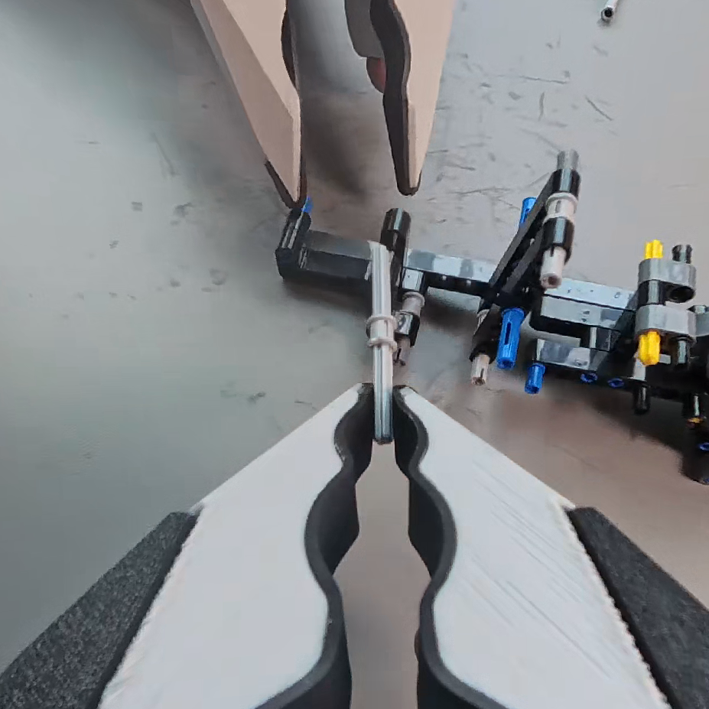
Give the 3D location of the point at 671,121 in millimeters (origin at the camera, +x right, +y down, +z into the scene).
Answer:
(134, -94, 270)

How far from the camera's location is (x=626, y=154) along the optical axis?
0.844 ft

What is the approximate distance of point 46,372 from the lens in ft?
0.595

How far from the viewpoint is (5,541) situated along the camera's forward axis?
156 millimetres

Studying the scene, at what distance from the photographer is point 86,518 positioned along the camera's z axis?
16.1 cm

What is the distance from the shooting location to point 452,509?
93mm

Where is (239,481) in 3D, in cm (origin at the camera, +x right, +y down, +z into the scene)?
(-1.9, 2.2, 10.1)

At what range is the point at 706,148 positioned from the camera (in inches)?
10.43

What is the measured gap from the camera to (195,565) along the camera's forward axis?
8.3 centimetres

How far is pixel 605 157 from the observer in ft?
0.836

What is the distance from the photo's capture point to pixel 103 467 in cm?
16.9
